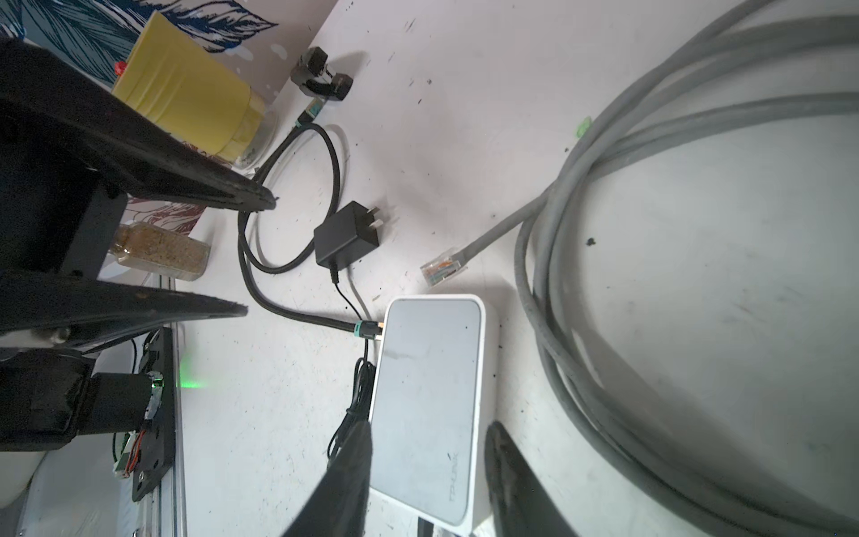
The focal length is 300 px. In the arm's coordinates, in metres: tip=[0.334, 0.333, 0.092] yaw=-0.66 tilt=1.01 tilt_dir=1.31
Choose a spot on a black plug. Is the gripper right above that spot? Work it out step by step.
Black plug: at (344, 236)
Going straight down, the gripper lands at: (506, 425)
Gap right in the image: about -0.110 m
Gap up in the image: about 0.126 m
Image right, in the arm's axes = (cos(yaw), sin(yaw)) = (cos(-0.66), sin(-0.66)) = (0.790, -0.613)
Image up, in the arm's axes = (-sin(yaw), cos(yaw)) = (0.613, 0.790)
Move = gap right * image right + gap up * image up = -0.110 * (0.790, -0.613) + 0.126 * (0.613, 0.790) = (-0.010, 0.167) m
Goal = tip + move = (0.334, 0.333) + (-0.010, 0.167) = (0.324, 0.500) m
Length of the move = sqrt((-0.010)^2 + 0.167^2) = 0.167 m
Lined up (within 0.02 m)? 0.167 >= 0.02, so no
